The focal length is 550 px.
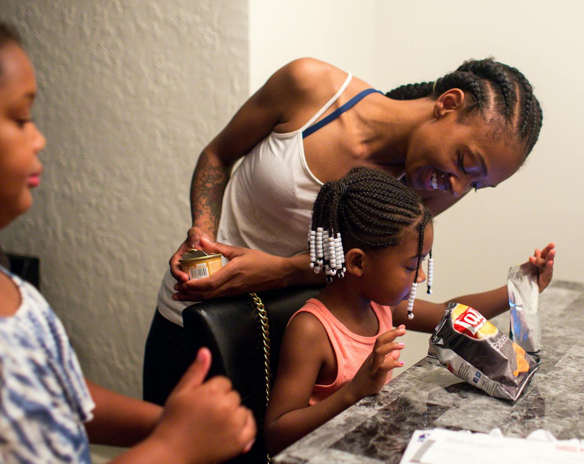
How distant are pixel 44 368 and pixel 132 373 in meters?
2.07

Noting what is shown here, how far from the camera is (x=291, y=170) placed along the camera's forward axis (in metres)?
1.23

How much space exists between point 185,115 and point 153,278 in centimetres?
71

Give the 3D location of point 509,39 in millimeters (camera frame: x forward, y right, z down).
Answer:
(2117, 835, -741)

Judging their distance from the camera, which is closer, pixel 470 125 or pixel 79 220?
pixel 470 125

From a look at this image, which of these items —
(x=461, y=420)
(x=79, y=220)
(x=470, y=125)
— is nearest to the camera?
(x=461, y=420)

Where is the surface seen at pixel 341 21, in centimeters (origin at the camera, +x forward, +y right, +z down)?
(227, 21, -87)

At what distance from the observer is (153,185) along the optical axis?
2.28 meters

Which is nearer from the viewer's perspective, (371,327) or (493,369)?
(493,369)

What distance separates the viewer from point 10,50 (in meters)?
0.53

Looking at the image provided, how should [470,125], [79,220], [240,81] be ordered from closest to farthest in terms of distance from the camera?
1. [470,125]
2. [240,81]
3. [79,220]

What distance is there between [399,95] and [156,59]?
1154 mm

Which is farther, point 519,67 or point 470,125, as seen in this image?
point 519,67

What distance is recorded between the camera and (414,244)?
1.08 m

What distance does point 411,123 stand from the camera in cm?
121

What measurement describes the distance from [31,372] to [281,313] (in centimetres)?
65

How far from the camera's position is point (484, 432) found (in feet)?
2.69

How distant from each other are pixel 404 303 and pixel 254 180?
48 cm

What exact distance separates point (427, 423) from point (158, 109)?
1.72 meters

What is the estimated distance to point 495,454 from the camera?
71 cm

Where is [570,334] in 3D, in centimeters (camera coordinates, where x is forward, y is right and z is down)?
(130, 66, 24)

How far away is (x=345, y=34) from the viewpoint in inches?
90.0

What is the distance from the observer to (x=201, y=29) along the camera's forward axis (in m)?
2.02
